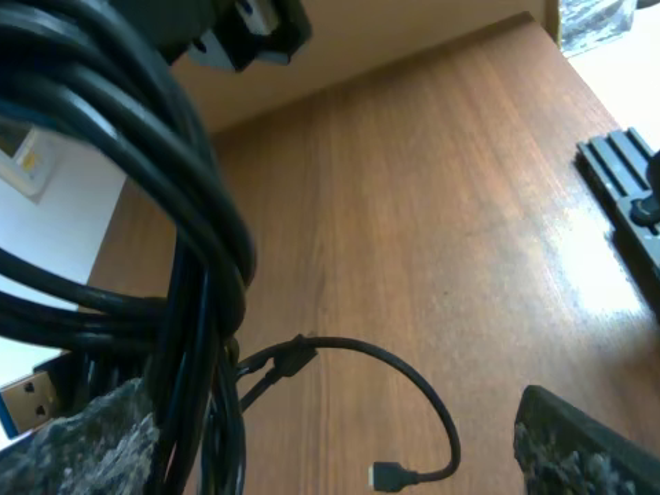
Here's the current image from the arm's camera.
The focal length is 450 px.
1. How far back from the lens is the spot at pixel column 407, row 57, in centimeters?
78.0 cm.
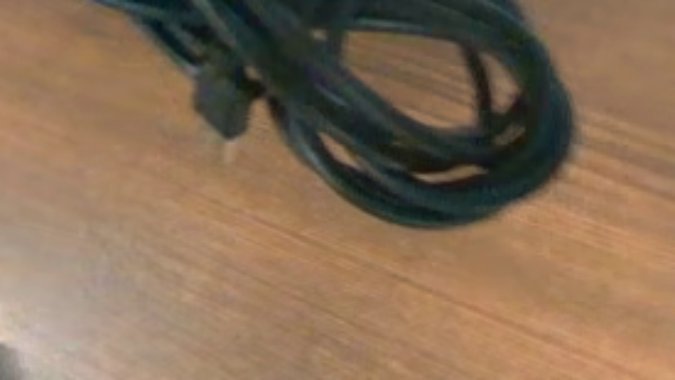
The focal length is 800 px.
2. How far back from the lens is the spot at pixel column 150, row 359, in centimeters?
39.3 cm.
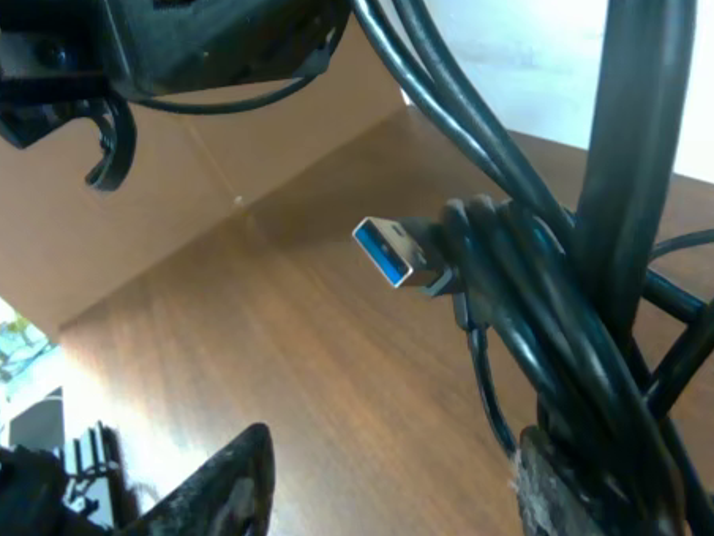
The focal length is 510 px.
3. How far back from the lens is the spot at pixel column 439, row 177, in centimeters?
83.3 cm.
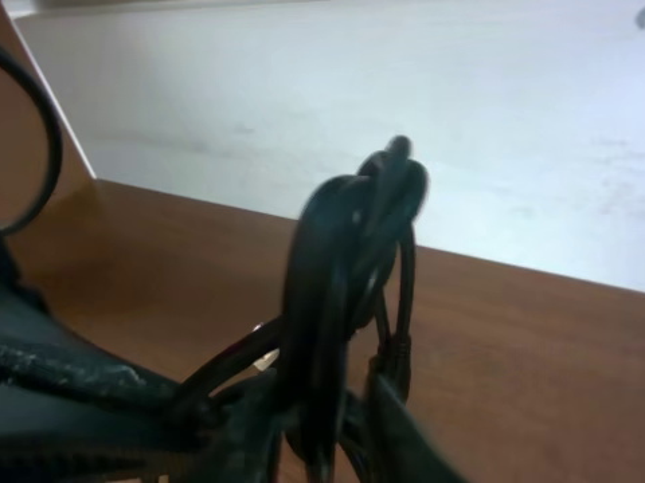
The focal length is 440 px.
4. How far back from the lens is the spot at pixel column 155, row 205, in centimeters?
92.5 cm.
